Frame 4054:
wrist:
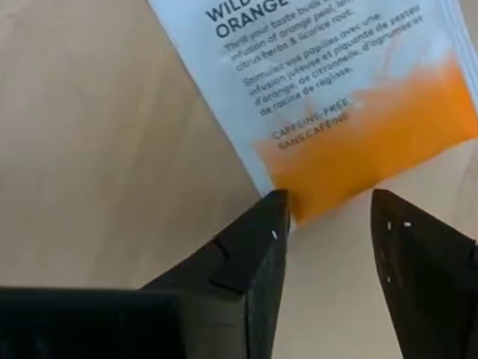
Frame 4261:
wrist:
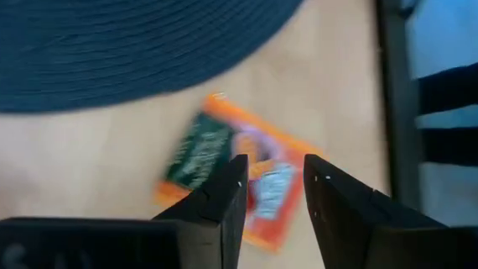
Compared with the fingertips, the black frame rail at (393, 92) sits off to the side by 0.095 m right.
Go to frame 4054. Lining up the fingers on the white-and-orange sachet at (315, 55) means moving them 0.001 m left and 0.040 m up.
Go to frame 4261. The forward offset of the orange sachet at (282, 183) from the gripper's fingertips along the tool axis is 0.042 m.
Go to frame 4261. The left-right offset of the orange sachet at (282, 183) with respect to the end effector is 0.012 m right.
